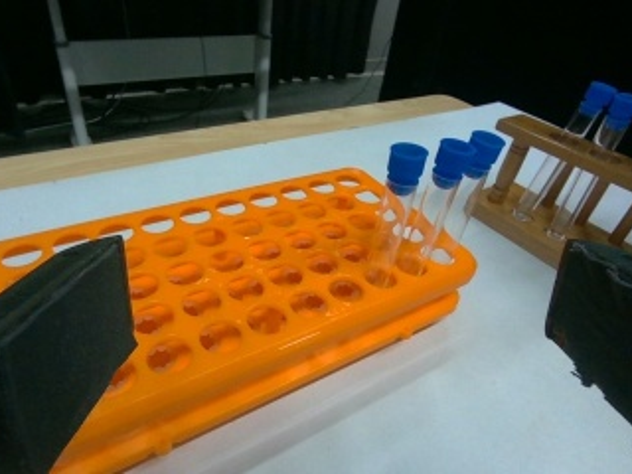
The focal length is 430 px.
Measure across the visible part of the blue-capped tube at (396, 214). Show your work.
Real size ~ 1.5 cm
Endpoints: (377, 209), (408, 218)
Size in the image = sqrt((408 - 377)**2 + (218 - 209)**2) = 32 px
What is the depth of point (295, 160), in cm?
42.2
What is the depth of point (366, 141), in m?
0.477
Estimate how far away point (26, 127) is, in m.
1.721
